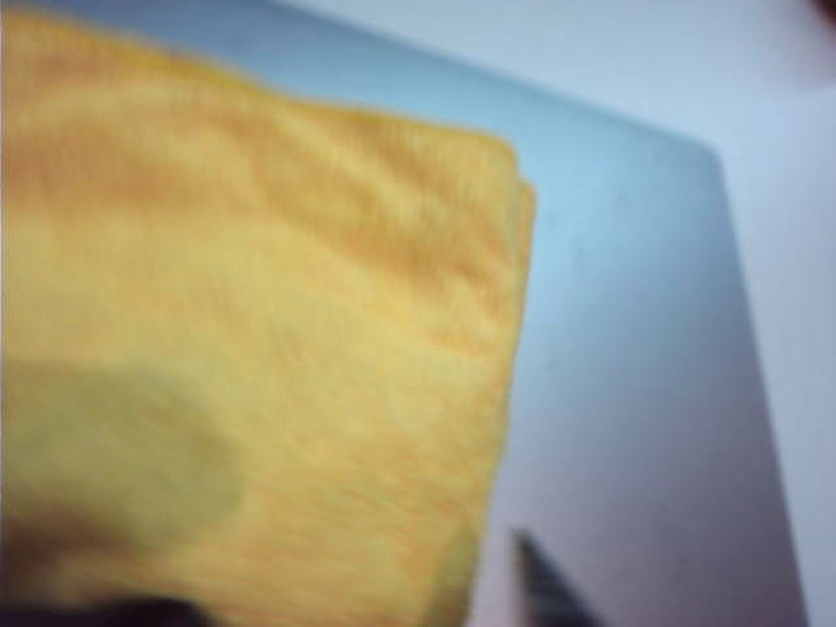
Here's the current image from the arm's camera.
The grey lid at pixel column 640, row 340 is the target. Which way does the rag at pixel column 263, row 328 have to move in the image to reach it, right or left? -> right
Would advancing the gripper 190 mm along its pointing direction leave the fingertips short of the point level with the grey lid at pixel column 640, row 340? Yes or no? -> no
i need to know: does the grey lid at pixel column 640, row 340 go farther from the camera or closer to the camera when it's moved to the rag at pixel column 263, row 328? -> closer
